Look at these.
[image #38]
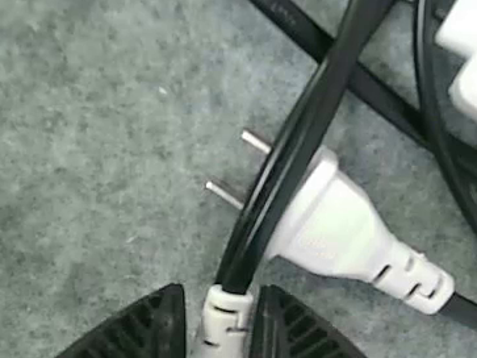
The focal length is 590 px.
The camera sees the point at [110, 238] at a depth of 13.2 cm.
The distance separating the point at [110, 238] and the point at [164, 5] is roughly 5.1 cm.
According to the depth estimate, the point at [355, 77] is 11.7 cm from the camera.
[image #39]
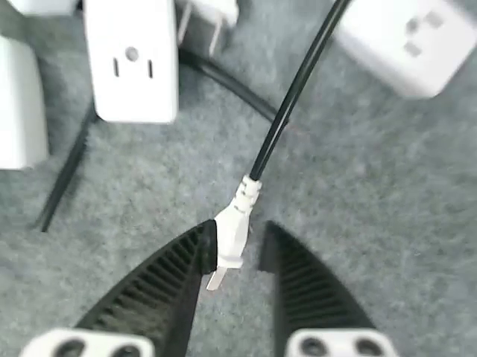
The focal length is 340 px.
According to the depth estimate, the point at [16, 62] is 12.9 cm from the camera.
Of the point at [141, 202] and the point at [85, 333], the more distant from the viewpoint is the point at [141, 202].
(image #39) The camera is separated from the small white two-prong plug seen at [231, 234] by 14.3 cm.
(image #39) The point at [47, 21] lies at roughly 14.0 cm from the camera.
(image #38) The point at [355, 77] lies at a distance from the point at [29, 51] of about 6.7 cm.
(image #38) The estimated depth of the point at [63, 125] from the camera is 12.8 cm.
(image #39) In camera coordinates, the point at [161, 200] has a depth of 16.1 cm.
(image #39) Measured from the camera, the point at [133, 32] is 12.0 cm away.
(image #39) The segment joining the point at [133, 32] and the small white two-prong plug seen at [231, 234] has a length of 8.6 cm.
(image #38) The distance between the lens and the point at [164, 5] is 12.2 cm.
